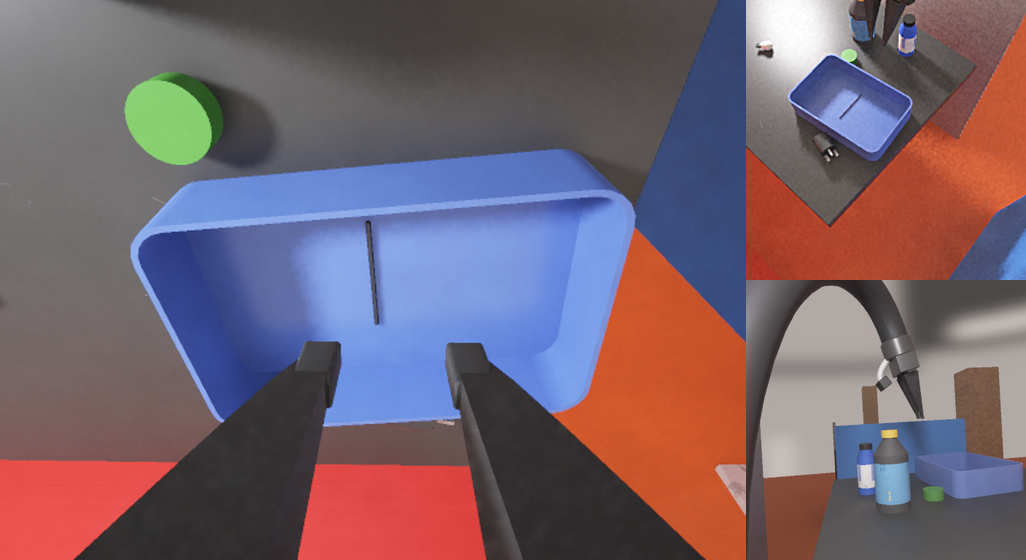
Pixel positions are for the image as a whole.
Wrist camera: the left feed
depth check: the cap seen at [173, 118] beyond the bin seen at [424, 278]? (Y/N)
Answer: N
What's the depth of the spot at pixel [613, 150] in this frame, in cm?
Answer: 23.1 cm
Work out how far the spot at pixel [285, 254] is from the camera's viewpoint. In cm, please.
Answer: 27.6 cm
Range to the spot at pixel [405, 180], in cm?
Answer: 21.9 cm
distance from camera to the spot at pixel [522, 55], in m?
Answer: 0.205 m
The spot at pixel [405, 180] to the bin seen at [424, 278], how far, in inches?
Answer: 3.3 in
